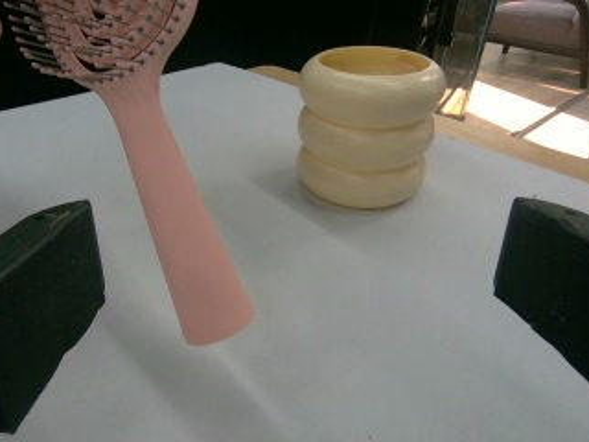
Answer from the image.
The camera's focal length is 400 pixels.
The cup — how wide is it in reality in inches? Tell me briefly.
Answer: Close to 3.7 inches.
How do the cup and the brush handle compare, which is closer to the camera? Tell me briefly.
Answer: The brush handle is closer to the camera.
